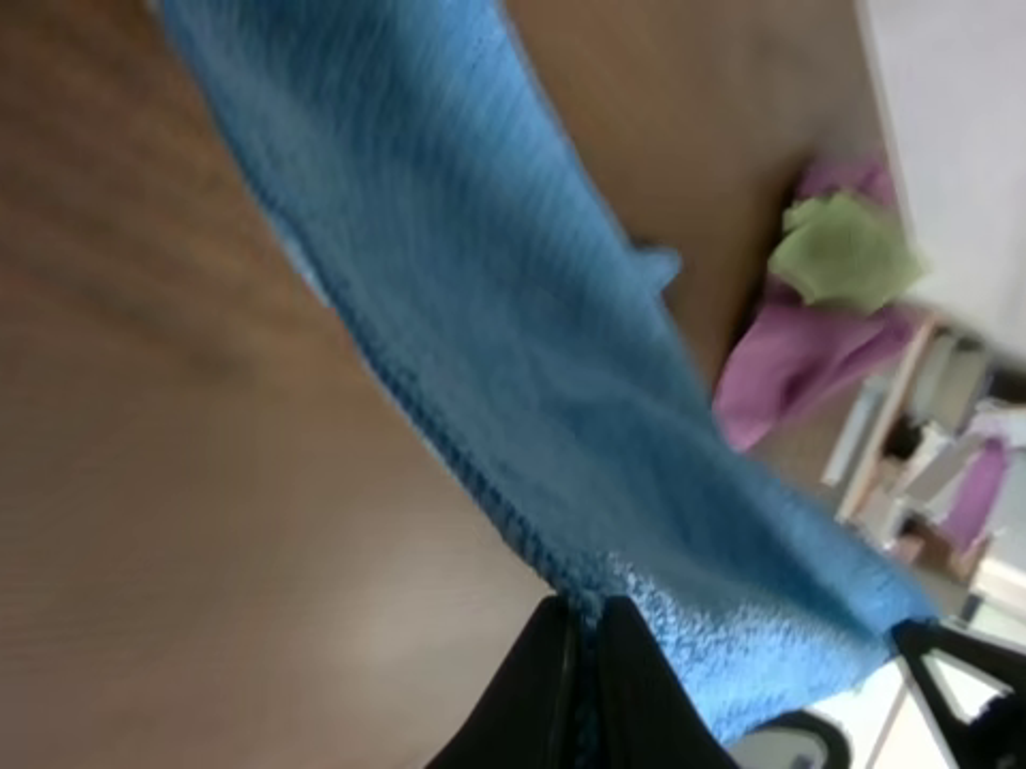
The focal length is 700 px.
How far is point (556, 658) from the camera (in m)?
0.073
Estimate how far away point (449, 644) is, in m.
0.360
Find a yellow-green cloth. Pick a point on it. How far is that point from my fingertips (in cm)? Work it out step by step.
Where the fingertips would meet: pixel (574, 631), depth ≈ 9.5 cm
Yellow-green cloth: pixel (843, 257), depth ≈ 50.1 cm
Ahead = object depth - fingertip depth = 50.1 - 9.5 = 40.6 cm
Right of the fingertips ≈ 19.0 cm
Down from the fingertips ≈ -12.7 cm
Distance = √(ahead² + right² + down²) = √(40.6² + 19.0² + (-12.7)²) = 46.6 cm
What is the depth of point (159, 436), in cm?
19.3
